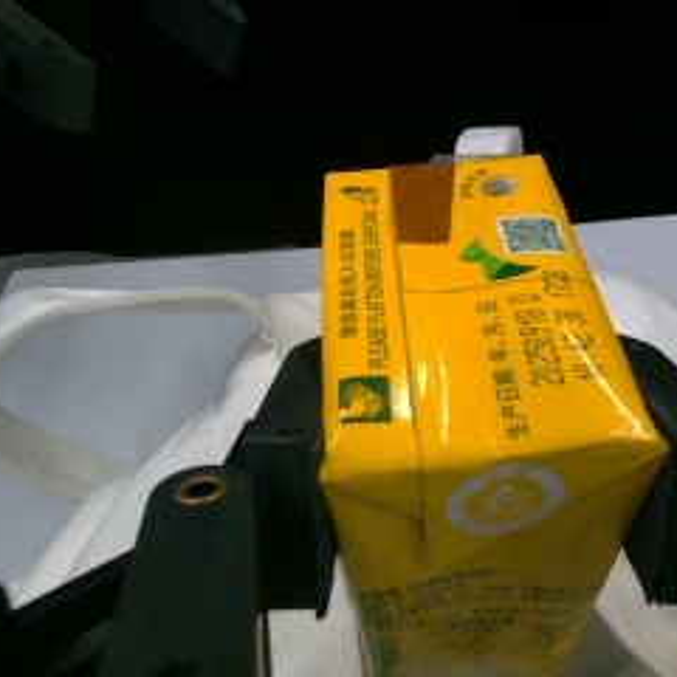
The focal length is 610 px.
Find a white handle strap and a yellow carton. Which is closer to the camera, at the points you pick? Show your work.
White handle strap: pixel (57, 464), depth ≈ 21.9 cm
Yellow carton: pixel (497, 447), depth ≈ 6.3 cm
Compare the depths: 6.3 < 21.9
Answer: yellow carton
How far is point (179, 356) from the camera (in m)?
0.319
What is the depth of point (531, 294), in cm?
7.7
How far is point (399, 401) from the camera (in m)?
0.067
